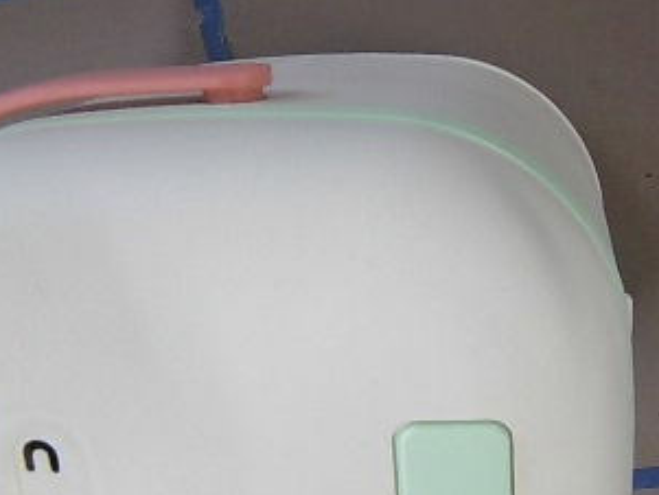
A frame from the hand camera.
am i right that the point at (239, 353) is further from camera than the point at (651, 377) Answer: no
Quick one: depth of the point at (371, 325)? Answer: Looks like 21.1 centimeters.
From the camera's point of view, is the point at (414, 185) more than 9.4 centimeters away? Answer: yes
I'd like the distance from the camera to the point at (228, 152). Answer: The camera is 22.1 centimeters from the point at (228, 152).
